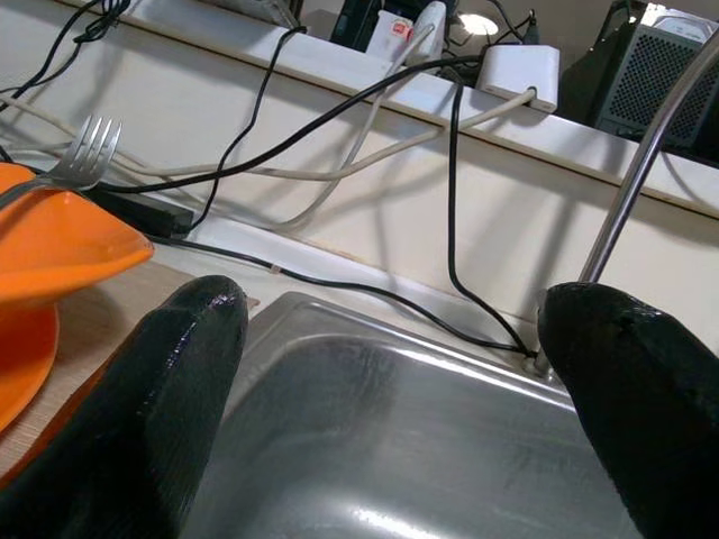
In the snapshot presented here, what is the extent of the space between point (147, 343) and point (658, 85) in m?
0.643

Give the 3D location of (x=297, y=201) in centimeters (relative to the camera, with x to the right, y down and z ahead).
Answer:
(-7.2, -7.0, 50.5)

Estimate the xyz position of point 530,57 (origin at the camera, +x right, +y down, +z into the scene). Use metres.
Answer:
(0.155, -0.189, 0.411)

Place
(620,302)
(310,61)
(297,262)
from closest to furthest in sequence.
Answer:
(620,302), (310,61), (297,262)

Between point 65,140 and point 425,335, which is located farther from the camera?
point 65,140

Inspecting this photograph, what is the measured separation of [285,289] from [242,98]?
0.709 ft

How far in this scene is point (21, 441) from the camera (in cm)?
15.6

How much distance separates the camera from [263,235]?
50.8 cm

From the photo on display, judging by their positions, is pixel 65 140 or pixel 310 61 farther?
pixel 65 140

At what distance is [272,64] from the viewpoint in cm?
45.0

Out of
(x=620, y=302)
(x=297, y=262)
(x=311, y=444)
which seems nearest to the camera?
(x=620, y=302)

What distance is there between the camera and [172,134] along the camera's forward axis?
50.1 centimetres

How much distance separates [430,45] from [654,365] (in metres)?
0.446

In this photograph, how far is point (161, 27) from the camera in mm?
466

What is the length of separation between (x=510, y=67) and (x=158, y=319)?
0.424 meters

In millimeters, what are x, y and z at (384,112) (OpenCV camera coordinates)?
(24, -159, 472)

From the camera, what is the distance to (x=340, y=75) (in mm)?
448

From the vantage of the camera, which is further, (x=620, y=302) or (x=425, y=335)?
(x=425, y=335)

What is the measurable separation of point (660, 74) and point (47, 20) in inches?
27.82

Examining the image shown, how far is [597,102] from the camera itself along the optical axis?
543mm

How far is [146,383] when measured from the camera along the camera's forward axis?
2.38 inches

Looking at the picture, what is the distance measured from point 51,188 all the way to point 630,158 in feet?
1.553

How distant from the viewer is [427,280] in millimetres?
510
